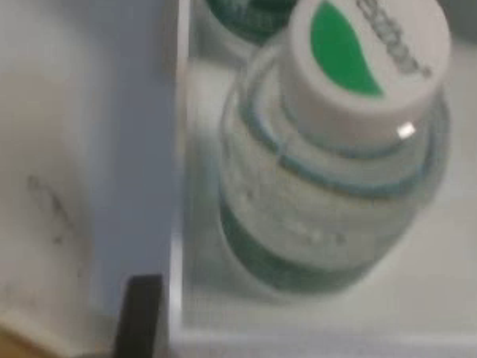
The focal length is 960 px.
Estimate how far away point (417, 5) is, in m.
0.187
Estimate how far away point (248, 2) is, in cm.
32.1
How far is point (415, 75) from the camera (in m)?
0.183
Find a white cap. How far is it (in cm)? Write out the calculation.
Location: (366, 38)
Edge pixels: (281, 57), (449, 57)
Span in pixels = 449 - 281 = 168 px
Actual span ~ 3.2 cm
Depth = focal length * actual span / span in pixels = 960 * 3.2 / 168 = 18.3 cm
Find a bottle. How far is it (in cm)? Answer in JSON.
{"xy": [335, 121], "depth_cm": 19.3}
